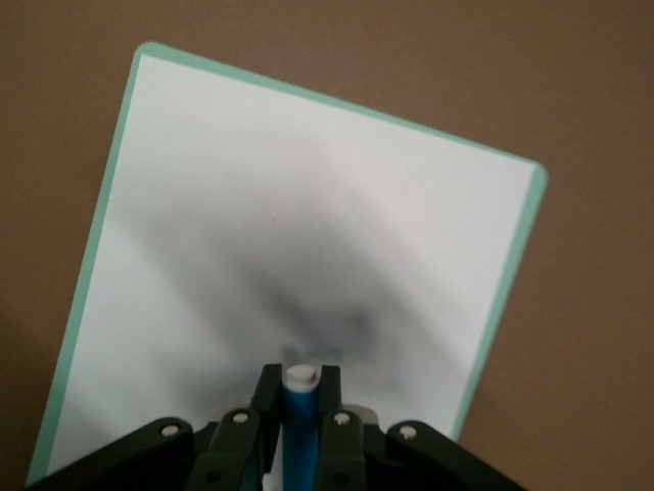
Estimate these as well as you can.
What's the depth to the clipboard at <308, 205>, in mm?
208
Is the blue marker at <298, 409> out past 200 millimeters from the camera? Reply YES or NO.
NO
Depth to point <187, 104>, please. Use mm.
204
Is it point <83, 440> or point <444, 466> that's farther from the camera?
point <83, 440>
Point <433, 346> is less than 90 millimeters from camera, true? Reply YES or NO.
NO
